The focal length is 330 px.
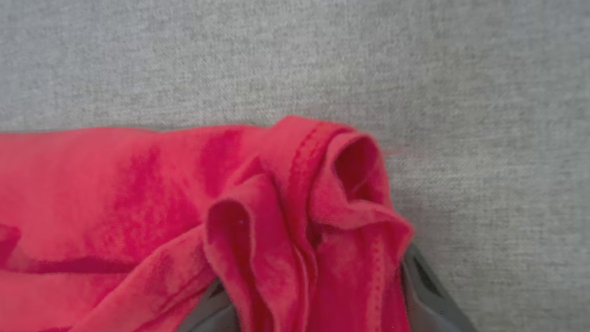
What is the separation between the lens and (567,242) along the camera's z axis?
77 millimetres

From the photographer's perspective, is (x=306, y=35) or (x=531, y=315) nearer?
(x=531, y=315)

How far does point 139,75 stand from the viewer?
119 mm

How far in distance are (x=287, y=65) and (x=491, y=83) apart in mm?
59

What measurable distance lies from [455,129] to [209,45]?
0.082 m

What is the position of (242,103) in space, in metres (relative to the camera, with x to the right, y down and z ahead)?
(-0.016, -0.020, 0.107)

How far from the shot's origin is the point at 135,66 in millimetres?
120

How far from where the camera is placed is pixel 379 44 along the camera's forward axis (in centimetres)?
9.8

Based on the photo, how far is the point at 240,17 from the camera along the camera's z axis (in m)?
0.112

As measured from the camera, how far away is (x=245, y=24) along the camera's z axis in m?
0.111

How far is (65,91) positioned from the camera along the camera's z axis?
0.127 m

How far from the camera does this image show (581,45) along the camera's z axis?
84 mm

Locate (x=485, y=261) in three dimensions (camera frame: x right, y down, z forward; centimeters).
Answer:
(5.0, 2.5, 8.2)

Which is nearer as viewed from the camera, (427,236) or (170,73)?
(427,236)

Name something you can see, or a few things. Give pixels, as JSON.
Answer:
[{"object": "bunched hem", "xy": [292, 222]}]

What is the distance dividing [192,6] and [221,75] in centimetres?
2.8

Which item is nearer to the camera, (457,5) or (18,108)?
(457,5)

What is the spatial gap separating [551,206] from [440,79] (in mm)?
45
